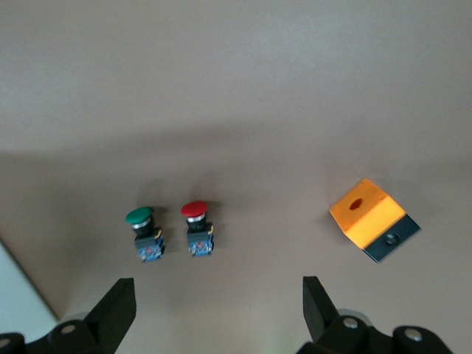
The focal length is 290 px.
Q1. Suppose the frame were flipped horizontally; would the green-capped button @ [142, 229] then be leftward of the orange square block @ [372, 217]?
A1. No

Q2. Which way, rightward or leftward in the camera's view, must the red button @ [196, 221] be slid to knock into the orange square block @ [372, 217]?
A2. Rightward

